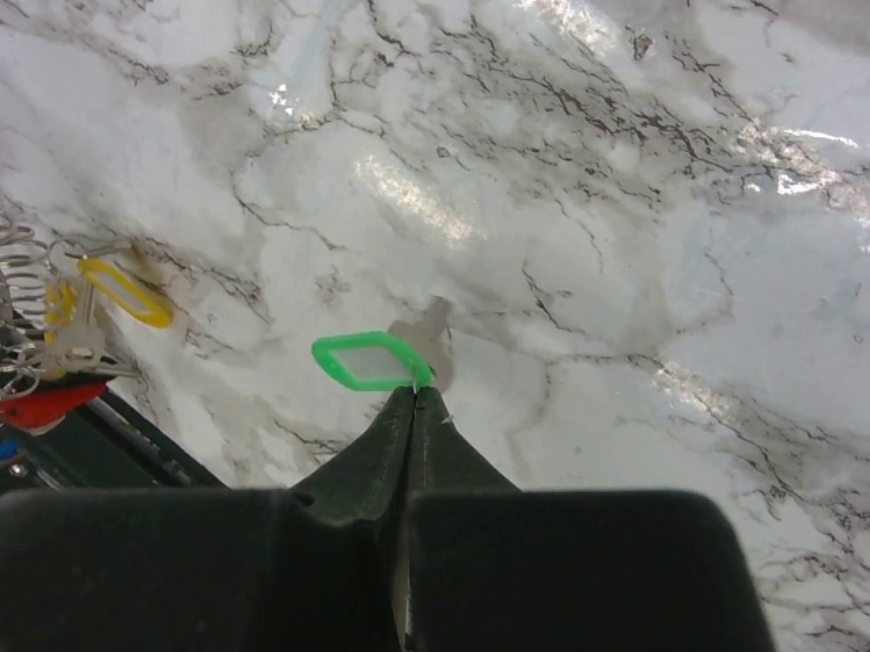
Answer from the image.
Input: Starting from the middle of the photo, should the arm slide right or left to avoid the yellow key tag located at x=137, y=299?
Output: right
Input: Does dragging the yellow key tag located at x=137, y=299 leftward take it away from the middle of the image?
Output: yes
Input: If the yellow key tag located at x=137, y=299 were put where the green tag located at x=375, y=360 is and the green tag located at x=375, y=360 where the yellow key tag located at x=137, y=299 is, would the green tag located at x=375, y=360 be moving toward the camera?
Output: no
